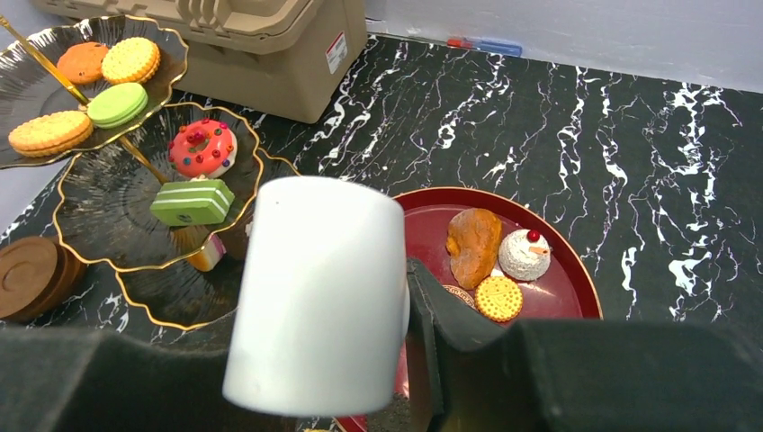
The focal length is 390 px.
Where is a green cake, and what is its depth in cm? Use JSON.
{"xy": [192, 202], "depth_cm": 35.6}
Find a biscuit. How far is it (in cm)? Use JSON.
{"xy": [499, 292], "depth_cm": 41.3}
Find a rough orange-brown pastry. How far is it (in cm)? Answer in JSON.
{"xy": [472, 245], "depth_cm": 43.6}
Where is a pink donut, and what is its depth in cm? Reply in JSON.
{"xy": [205, 144], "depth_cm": 39.2}
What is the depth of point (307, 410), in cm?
7.1
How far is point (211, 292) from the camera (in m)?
0.467
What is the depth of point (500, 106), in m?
0.556
